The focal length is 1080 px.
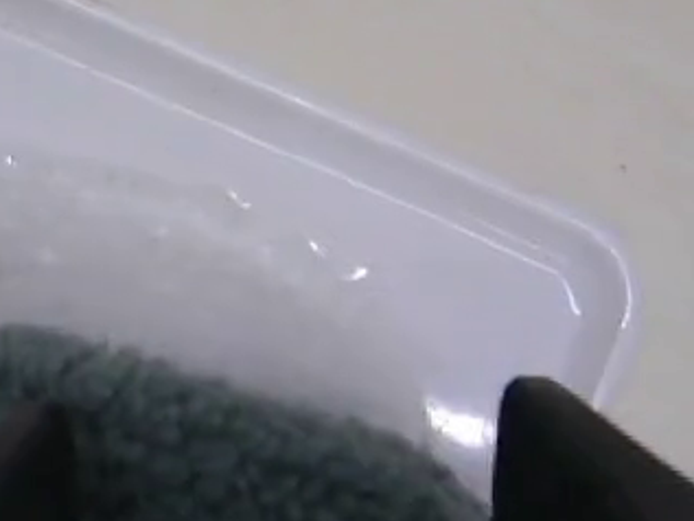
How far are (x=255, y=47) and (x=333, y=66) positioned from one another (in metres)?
0.025

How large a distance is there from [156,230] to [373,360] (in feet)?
0.254

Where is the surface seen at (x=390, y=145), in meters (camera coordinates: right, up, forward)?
(0.013, 0.035, 0.334)

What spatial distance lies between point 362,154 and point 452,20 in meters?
0.052

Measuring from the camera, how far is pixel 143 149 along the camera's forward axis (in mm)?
323

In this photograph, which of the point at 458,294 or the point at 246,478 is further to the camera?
the point at 458,294

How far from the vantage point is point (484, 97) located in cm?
34.4

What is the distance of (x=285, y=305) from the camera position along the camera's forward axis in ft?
1.081

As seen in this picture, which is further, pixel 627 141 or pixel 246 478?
pixel 627 141

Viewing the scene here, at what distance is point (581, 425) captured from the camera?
0.107 m

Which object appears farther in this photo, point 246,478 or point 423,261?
point 423,261

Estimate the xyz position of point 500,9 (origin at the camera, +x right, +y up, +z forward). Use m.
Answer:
(0.048, 0.080, 0.346)

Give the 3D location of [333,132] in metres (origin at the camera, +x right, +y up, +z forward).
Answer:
(-0.004, 0.039, 0.331)

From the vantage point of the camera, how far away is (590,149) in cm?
35.0

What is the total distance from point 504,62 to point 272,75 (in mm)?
74

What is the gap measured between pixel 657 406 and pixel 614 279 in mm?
43

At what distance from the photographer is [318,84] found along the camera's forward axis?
33.4 cm

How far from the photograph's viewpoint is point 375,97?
337mm

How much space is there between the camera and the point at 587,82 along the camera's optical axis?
1.151 ft

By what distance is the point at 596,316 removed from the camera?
347 millimetres

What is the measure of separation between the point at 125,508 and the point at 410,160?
226mm
